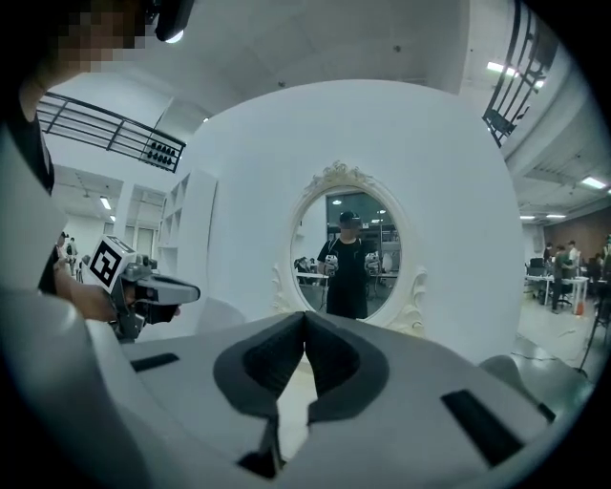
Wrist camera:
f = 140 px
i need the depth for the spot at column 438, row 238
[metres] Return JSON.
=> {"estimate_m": 0.39}
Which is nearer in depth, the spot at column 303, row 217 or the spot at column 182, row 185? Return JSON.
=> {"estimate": "spot at column 303, row 217"}
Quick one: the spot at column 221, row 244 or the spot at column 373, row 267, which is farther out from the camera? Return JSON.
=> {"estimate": "spot at column 221, row 244"}
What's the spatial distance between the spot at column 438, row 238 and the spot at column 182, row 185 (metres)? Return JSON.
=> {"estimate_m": 1.79}
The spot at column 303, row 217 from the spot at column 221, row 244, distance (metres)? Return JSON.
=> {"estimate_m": 0.68}
